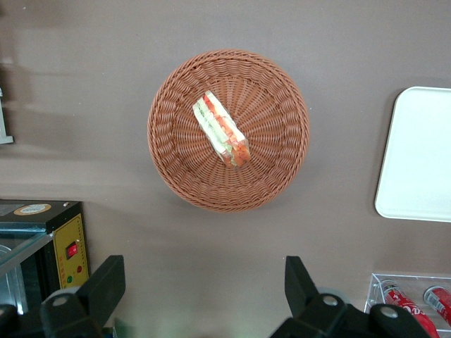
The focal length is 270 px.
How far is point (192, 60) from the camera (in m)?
0.465
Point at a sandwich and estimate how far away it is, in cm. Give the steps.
Pixel: (220, 128)
Endpoints: (208, 139), (233, 121)
Span in pixels = √((233 − 208)² + (139 − 121)²) = 31 px
Real span ≈ 5.0 cm
Distance from the camera = focal length × real span ÷ span in pixels = 270 × 5.0 ÷ 31 = 43.5 cm
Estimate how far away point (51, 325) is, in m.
0.091
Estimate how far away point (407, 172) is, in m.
0.554
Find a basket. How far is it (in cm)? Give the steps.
Pixel: (282, 170)
Endpoints: (147, 130), (309, 130)
Span in pixels = 309 − 147 = 162 px
Real span ≈ 29.1 cm
Distance from the camera = focal length × real span ÷ span in pixels = 270 × 29.1 ÷ 162 = 48.5 cm
